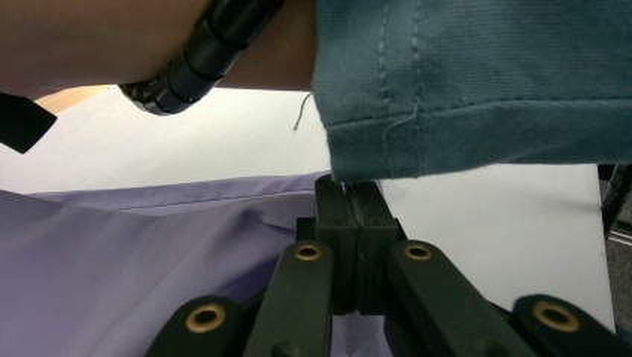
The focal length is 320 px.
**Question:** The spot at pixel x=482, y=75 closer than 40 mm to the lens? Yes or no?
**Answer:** No.

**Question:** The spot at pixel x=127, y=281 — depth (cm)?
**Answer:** Approx. 20.4 cm.

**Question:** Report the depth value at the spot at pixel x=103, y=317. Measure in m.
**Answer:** Approx. 0.187 m.

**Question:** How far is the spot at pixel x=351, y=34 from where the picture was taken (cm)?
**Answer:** Approx. 9.3 cm.

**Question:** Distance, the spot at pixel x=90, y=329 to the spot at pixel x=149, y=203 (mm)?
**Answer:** Approx. 97 mm.

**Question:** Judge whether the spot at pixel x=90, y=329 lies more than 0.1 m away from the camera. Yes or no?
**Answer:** Yes.

